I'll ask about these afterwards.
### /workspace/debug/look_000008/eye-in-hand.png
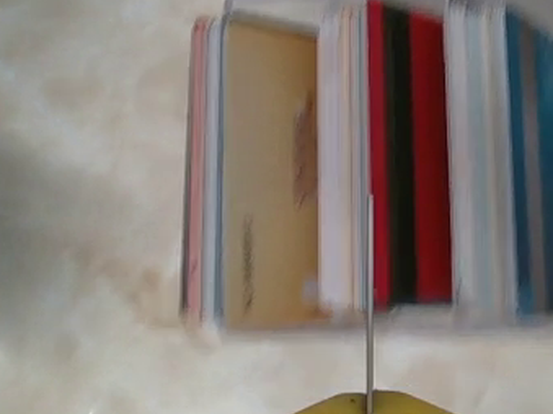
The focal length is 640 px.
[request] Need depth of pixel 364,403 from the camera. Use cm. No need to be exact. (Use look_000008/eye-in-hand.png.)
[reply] around 9 cm
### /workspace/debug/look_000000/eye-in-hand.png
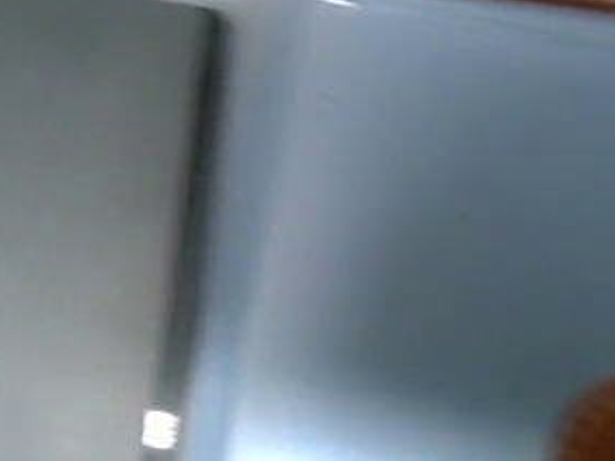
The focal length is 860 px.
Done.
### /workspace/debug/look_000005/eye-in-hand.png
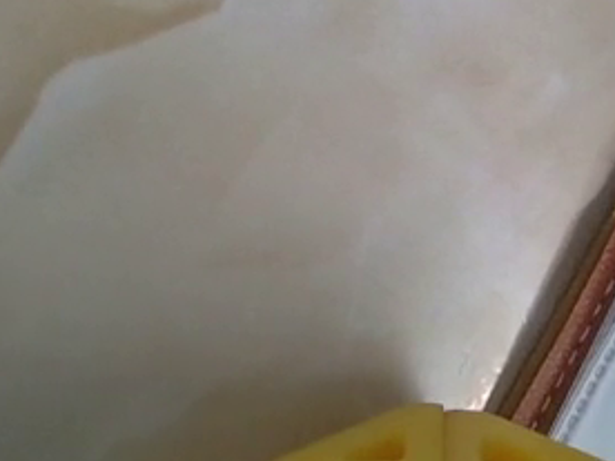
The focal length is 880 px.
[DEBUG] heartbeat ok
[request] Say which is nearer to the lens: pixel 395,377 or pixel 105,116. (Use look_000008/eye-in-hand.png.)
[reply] pixel 395,377
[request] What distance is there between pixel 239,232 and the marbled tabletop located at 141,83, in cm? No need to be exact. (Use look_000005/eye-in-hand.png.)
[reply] around 2 cm
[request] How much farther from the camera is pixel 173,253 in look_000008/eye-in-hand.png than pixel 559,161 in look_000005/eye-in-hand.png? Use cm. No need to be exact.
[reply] 17 cm
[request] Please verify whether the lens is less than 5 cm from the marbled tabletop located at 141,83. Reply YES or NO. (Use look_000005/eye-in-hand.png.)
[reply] NO
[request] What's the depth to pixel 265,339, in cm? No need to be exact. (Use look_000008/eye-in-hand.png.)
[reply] around 25 cm
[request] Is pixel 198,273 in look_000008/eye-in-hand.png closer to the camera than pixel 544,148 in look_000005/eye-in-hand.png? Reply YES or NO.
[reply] NO
